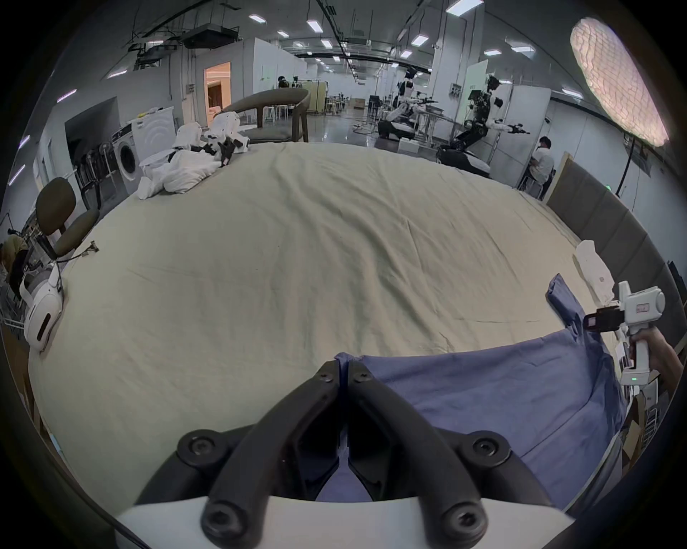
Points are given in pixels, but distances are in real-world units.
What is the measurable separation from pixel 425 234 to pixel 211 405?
382mm

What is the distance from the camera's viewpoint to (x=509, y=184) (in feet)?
6.67

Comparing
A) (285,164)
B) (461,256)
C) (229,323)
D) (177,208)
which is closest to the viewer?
(229,323)

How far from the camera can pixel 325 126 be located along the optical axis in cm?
377.2

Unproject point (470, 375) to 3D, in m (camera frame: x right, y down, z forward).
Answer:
(0.132, 0.105, 0.167)

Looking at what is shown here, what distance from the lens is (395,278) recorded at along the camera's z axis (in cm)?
25.6

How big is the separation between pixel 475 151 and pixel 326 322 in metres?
4.37

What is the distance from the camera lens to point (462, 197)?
0.49m

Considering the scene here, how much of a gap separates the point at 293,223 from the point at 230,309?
174 millimetres

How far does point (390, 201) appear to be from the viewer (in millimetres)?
401

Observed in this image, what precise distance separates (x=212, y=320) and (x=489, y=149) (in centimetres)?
408.5

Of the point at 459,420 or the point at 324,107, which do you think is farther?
the point at 324,107

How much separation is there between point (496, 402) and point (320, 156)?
722 millimetres

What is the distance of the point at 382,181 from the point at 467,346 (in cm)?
42.7

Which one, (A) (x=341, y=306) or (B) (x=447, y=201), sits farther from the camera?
(B) (x=447, y=201)

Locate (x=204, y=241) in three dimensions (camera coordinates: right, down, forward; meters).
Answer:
(-0.227, -0.054, 0.276)

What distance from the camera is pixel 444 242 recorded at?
326mm

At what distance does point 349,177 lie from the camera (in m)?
0.47

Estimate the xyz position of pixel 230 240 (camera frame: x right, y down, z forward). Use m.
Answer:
(-0.175, -0.054, 0.280)

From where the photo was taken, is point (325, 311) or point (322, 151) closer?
point (325, 311)

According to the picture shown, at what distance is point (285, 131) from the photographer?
3.406ft

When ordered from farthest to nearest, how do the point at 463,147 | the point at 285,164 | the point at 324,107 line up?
the point at 324,107
the point at 463,147
the point at 285,164

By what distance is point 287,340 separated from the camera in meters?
0.19
